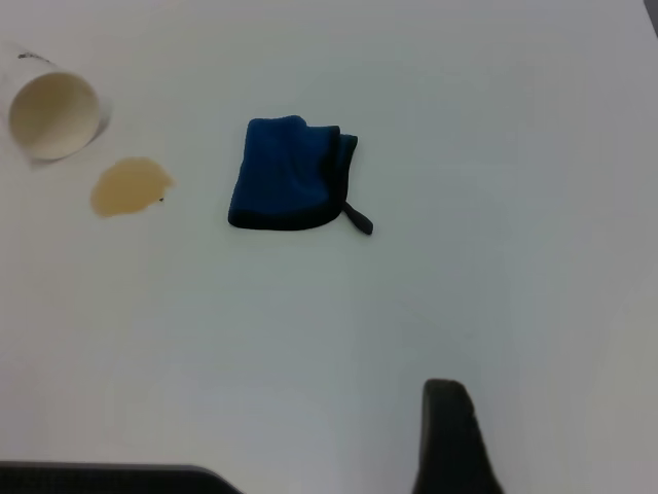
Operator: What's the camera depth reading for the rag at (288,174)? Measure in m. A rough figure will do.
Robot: about 0.59 m
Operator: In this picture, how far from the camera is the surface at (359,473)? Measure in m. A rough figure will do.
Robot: about 0.45 m
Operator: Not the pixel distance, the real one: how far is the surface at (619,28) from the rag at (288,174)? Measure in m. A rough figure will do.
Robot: about 0.41 m
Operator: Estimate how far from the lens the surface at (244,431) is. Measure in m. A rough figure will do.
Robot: about 0.47 m
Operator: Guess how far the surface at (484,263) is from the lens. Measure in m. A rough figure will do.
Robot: about 0.54 m
